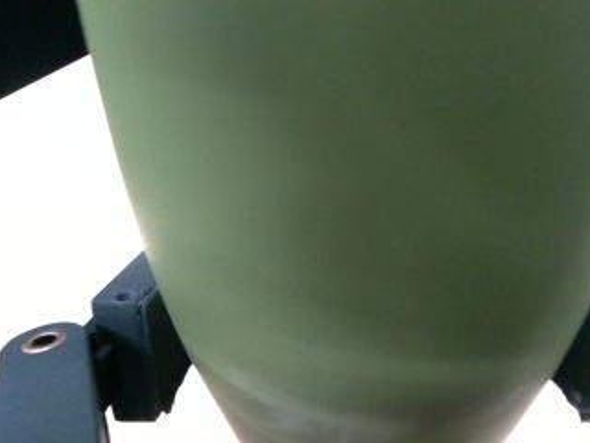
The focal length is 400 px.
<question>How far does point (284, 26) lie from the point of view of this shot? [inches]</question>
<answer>1.4 inches</answer>
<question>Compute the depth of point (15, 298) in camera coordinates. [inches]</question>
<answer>10.3 inches</answer>
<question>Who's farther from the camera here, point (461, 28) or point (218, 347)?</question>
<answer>point (218, 347)</answer>
